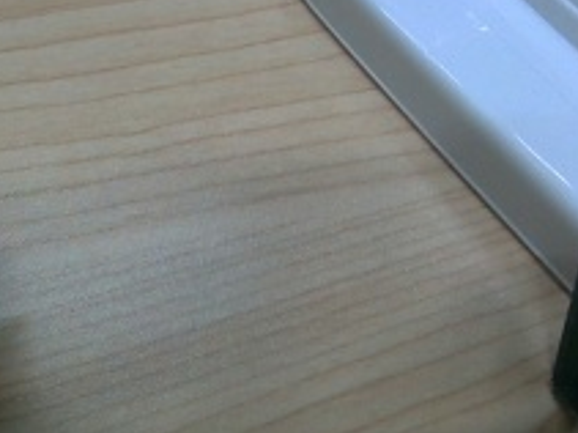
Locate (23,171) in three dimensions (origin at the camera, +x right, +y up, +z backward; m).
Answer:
(-0.052, 0.009, -0.112)

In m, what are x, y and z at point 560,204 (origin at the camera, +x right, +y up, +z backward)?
(0.048, 0.002, -0.113)

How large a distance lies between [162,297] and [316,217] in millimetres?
33

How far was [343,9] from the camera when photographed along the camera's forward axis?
134 mm

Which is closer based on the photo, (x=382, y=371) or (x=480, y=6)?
(x=382, y=371)

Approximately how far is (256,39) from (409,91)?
0.035 m

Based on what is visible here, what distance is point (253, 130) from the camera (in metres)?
0.123

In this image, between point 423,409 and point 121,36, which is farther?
point 121,36

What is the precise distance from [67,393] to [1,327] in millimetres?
17

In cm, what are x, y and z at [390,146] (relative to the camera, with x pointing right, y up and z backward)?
(2.0, 1.4, -12.4)

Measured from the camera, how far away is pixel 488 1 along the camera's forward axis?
0.133 m

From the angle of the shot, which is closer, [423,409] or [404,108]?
[423,409]

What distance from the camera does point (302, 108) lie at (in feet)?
0.414

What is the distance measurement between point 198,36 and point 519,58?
2.57 inches

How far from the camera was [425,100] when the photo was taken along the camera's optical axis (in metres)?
0.127

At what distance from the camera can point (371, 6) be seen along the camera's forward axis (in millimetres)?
128

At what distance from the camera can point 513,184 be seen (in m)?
0.119

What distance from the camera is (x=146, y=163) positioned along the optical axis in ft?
0.381

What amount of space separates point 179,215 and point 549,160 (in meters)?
0.068

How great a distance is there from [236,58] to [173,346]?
0.211 feet

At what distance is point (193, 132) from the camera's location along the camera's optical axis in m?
0.120
